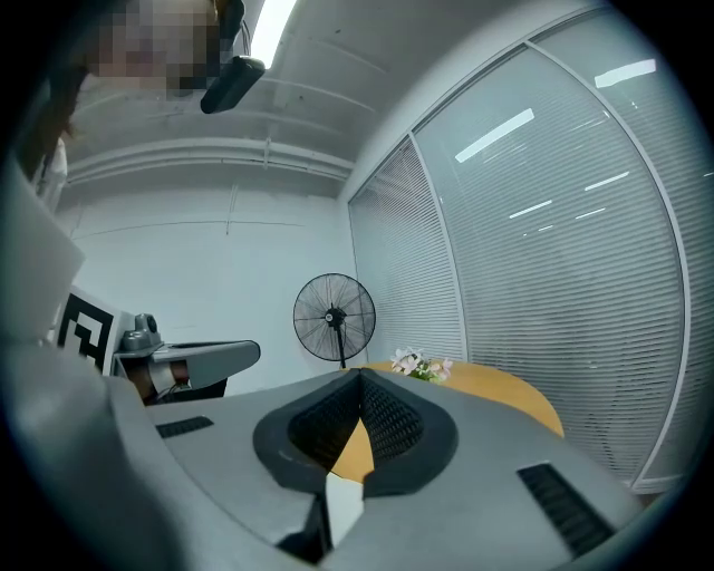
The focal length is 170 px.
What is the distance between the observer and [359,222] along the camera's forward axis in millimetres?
1743

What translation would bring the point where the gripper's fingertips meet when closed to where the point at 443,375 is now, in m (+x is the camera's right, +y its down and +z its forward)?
(0.279, 0.246, 0.378)

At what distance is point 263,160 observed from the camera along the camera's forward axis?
137.7cm

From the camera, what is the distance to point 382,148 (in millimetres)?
1345

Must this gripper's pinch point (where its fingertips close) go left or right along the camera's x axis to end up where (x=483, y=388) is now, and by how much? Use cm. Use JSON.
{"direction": "right", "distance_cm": 45.0}

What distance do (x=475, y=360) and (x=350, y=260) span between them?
1.487 m

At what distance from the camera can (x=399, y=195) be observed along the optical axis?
1.225 m

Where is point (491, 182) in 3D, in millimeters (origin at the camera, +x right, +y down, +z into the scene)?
(669, -524, 655)

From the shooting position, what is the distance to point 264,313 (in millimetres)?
1505

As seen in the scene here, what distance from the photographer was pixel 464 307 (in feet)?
2.759

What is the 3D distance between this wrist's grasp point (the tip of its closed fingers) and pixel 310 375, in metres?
1.784

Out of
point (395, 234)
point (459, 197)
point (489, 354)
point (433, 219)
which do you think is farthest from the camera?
point (395, 234)

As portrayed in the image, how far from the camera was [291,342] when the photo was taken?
5.114 feet

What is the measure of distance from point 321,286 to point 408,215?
3.036 feet

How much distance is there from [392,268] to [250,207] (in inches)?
66.61

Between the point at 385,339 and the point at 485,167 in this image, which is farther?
the point at 385,339

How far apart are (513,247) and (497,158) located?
0.472 metres

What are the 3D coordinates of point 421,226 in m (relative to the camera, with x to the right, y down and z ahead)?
(0.411, -0.392, 1.078)

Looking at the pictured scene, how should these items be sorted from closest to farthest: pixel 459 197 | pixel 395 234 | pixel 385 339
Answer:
1. pixel 459 197
2. pixel 395 234
3. pixel 385 339

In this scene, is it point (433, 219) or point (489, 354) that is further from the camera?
point (433, 219)

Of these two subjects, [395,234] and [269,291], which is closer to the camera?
[395,234]

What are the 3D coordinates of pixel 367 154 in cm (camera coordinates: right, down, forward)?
(7.4, -139.2, 154.1)

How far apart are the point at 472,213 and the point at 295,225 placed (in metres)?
1.731

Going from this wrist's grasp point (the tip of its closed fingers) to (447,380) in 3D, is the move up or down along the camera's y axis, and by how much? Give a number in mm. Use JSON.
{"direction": "down", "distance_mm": 347}

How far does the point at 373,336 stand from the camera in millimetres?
1592

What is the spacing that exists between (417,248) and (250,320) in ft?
5.251

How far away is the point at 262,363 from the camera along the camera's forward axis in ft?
4.608
